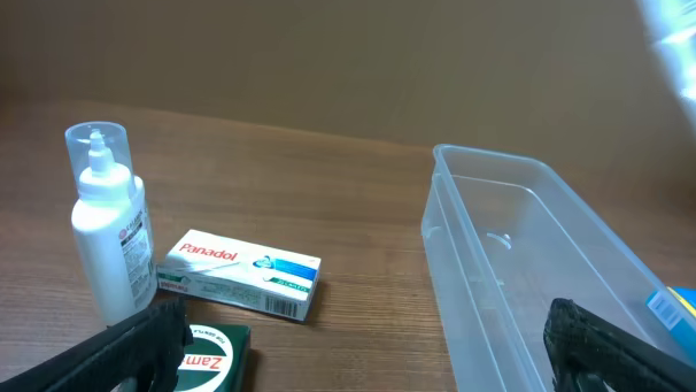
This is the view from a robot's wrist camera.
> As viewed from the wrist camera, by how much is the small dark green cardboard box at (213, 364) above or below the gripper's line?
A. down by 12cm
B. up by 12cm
A. down by 12cm
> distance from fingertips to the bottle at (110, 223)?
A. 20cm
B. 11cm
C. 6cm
A. 20cm
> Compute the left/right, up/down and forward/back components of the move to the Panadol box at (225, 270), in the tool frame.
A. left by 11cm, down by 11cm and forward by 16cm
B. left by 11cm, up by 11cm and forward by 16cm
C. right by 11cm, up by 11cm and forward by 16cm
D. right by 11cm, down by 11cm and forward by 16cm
A. left by 11cm, down by 11cm and forward by 16cm
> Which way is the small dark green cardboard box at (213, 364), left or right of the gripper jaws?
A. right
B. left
B. left
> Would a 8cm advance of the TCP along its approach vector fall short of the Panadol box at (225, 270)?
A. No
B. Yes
B. Yes
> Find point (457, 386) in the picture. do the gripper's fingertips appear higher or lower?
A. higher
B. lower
A. higher
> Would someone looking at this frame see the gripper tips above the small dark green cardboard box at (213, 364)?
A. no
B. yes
B. yes
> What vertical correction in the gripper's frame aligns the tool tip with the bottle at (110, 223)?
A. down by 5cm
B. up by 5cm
A. down by 5cm
